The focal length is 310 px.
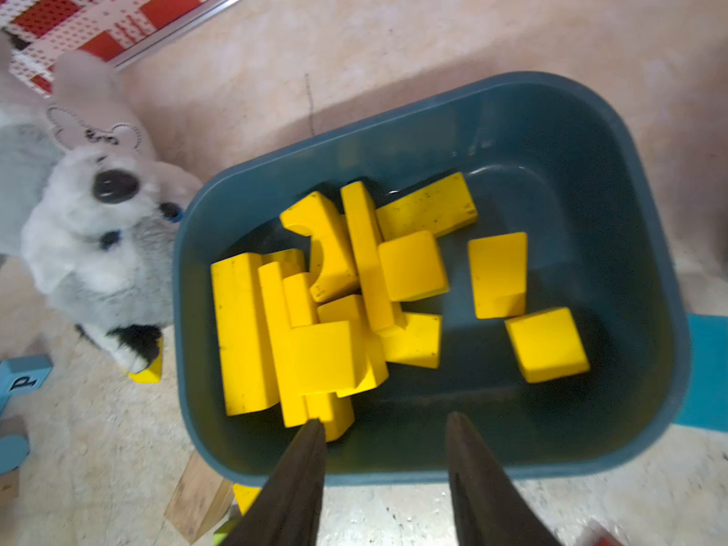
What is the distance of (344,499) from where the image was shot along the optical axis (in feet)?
0.699

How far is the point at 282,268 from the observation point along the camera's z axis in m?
0.195

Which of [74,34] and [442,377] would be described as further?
[74,34]

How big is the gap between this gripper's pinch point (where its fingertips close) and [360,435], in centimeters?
9.4

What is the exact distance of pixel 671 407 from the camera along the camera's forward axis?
10.9 centimetres

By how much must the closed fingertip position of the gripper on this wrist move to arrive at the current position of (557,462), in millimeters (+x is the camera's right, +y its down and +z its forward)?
(72, 22, 24)

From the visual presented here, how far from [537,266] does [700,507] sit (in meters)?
0.141

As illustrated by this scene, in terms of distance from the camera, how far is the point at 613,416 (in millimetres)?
129

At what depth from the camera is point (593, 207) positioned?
0.152m

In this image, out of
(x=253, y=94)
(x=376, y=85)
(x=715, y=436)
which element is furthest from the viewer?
(x=253, y=94)

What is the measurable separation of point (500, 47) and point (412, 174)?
10.8cm

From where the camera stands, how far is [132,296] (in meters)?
0.193

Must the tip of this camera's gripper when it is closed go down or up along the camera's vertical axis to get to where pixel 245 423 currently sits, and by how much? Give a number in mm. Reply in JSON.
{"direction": "down", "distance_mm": 37}

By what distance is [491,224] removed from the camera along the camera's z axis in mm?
194

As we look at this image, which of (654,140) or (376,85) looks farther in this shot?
(376,85)

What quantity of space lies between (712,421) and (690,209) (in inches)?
4.17

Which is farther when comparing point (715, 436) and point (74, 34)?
point (74, 34)

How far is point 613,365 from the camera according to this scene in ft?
0.485

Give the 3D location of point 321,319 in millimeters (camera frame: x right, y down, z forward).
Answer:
(-24, 25, 183)

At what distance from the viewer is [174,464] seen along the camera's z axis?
0.262 metres

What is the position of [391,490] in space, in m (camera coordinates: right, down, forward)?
(0.019, 0.135, 0.204)

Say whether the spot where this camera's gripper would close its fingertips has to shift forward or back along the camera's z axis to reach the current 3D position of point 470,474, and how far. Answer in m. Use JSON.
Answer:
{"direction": "back", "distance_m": 0.020}

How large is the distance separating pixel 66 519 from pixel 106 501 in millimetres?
51

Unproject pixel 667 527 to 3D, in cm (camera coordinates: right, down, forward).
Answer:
(16.3, 12.7, 15.5)

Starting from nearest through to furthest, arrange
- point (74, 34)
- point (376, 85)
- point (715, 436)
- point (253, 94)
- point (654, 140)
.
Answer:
1. point (715, 436)
2. point (654, 140)
3. point (376, 85)
4. point (253, 94)
5. point (74, 34)

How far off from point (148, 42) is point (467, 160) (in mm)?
395

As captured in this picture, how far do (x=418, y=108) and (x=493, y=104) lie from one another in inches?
1.47
